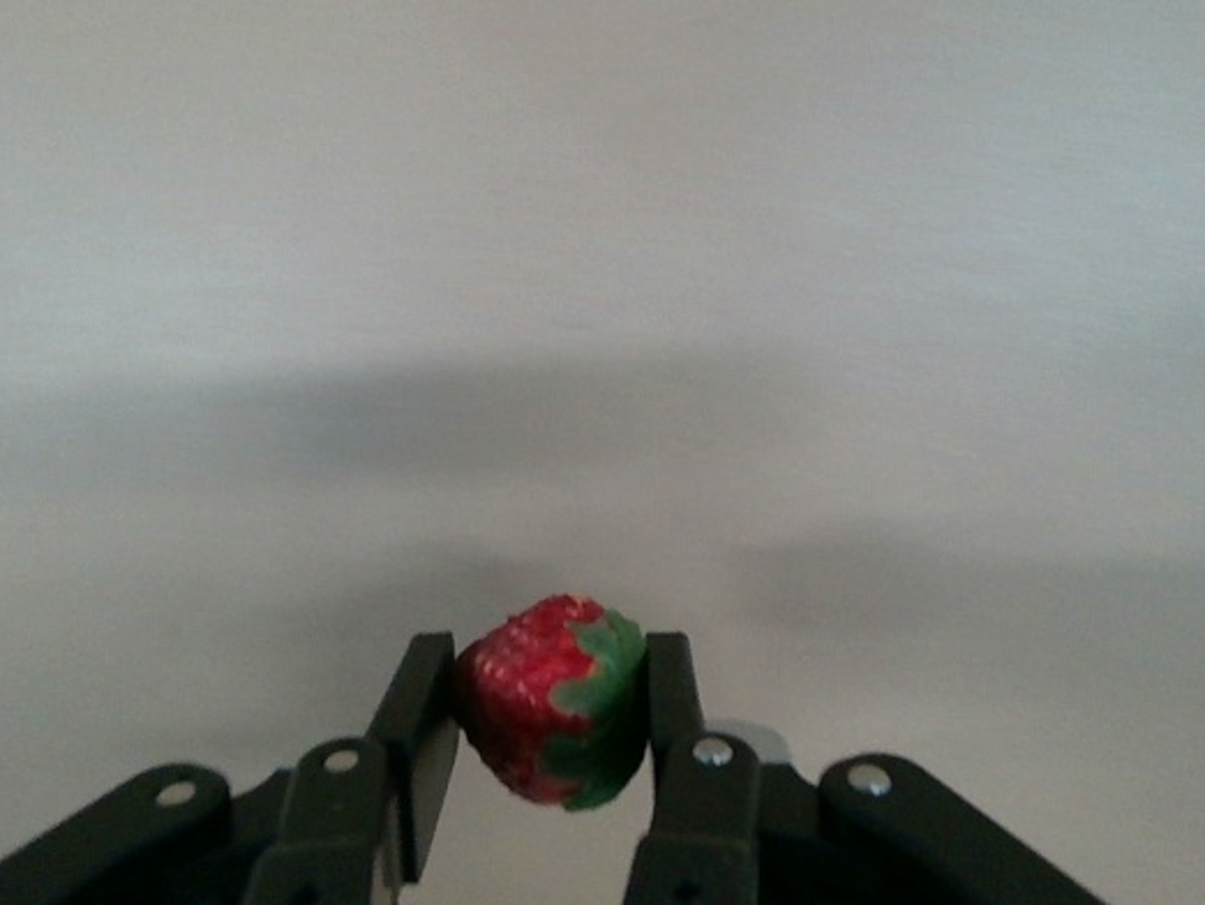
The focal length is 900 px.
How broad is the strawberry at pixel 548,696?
I'd put it at 2.9 cm.
